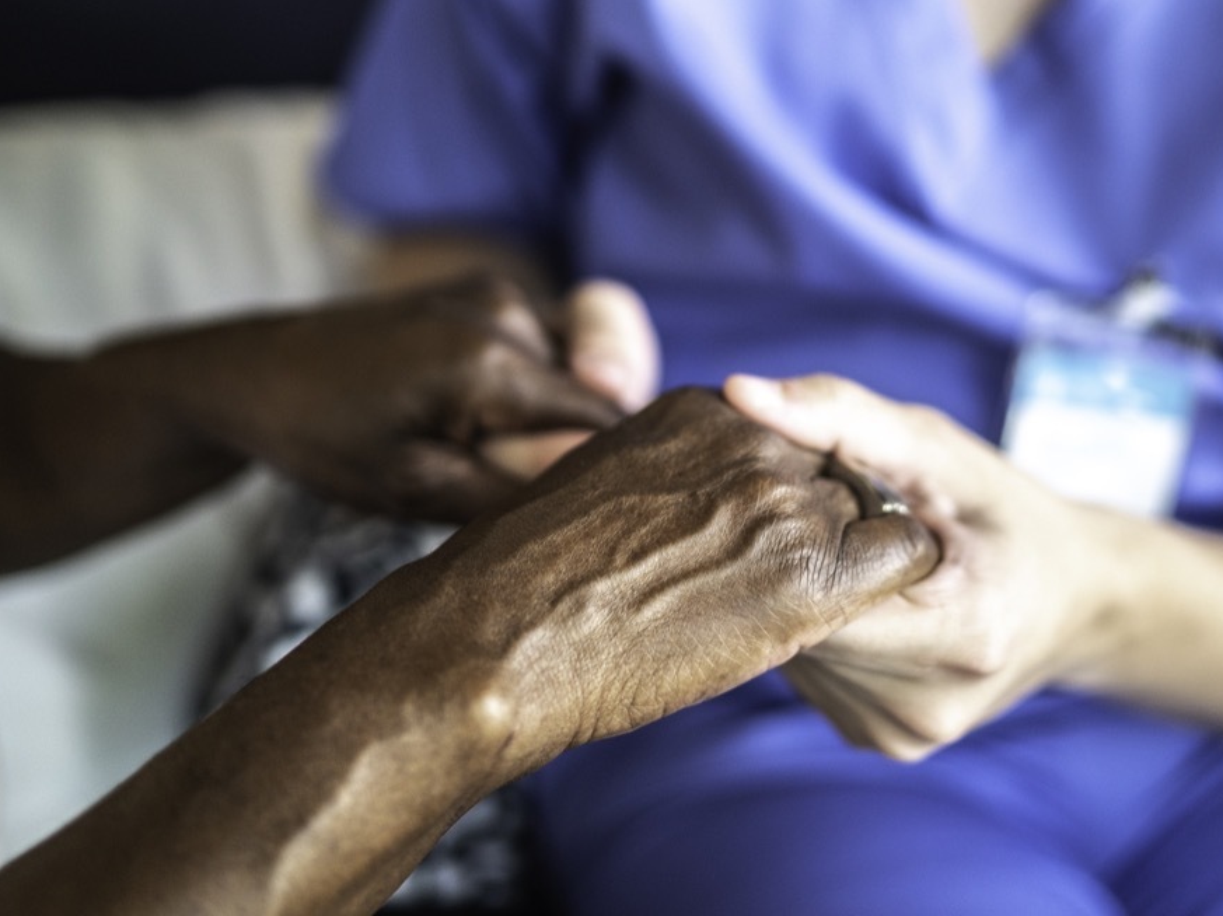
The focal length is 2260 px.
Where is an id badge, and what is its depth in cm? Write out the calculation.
Location: (1103, 401)
Endpoints: (1089, 306), (1120, 510)
Size in pixels = sqrt((1120 - 1089)^2 + (510 - 306)^2) = 206 px
Physical size: about 9.5 cm
Distance = focal length * physical size / size in pixels = 2260 * 9.5 / 206 = 104.2 cm
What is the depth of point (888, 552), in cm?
77.1
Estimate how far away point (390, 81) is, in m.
1.190
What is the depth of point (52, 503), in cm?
98.3
